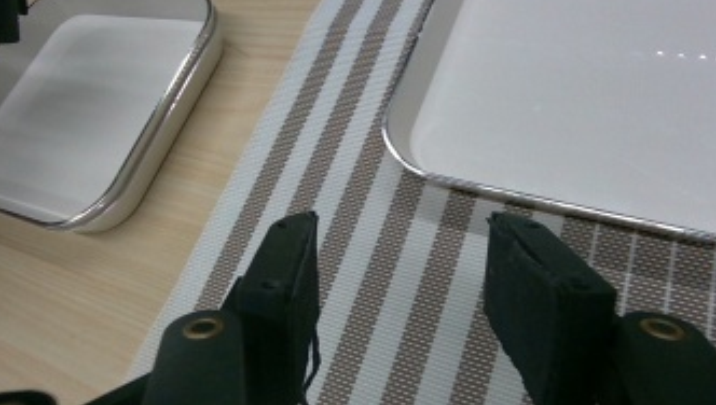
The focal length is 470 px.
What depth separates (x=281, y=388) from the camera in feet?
0.241

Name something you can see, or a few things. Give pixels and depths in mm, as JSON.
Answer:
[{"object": "striped mat", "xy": [374, 205], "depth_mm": 202}]

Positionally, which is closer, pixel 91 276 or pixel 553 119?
pixel 553 119

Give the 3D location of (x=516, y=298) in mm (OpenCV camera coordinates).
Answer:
(27, 16, 79)

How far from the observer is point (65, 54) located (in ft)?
0.998

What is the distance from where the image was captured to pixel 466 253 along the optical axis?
181mm

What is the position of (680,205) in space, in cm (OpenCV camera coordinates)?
(11.7, 0.1, 16.9)

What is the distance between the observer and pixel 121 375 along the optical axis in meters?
0.197

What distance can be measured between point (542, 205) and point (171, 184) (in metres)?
0.176

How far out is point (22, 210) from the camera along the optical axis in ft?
0.815

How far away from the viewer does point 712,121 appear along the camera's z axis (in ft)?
0.590

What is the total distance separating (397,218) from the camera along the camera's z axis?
196mm

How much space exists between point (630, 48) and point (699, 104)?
0.038m

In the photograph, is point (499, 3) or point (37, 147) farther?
point (37, 147)

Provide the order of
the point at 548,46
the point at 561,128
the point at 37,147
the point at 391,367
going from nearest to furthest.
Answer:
the point at 391,367
the point at 561,128
the point at 548,46
the point at 37,147

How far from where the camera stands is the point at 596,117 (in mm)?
194

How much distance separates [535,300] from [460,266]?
10.9cm

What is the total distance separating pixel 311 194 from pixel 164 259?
0.075 meters
